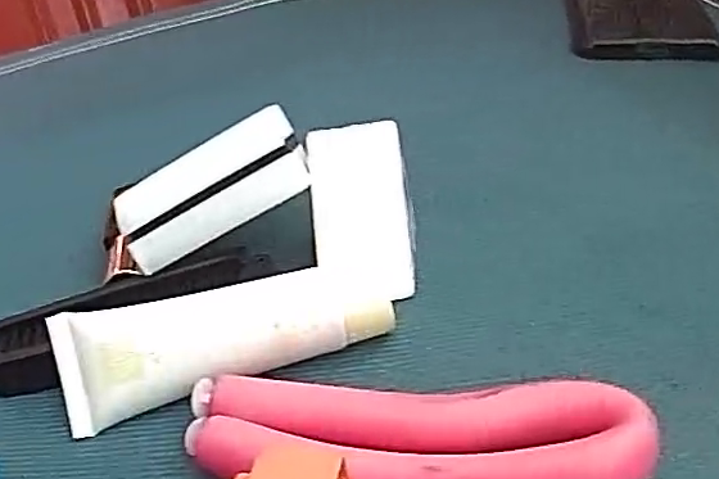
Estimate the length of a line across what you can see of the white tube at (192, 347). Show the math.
Real size ≈ 10.0 cm
Edge pixels: (61, 378), (388, 301)
Size in pixels = √((388 - 61)² + (378 - 301)²) = 336 px
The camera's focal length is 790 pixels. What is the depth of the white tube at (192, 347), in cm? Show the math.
Distance = focal length × real size / size in pixels = 790 × 10.0 / 336 = 23.5 cm
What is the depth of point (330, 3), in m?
0.49
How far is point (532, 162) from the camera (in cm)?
28.6
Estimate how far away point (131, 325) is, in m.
0.23
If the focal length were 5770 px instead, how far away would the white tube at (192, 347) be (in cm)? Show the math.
Distance = focal length × real size / size in pixels = 5770 × 10.0 / 336 = 171.7 cm
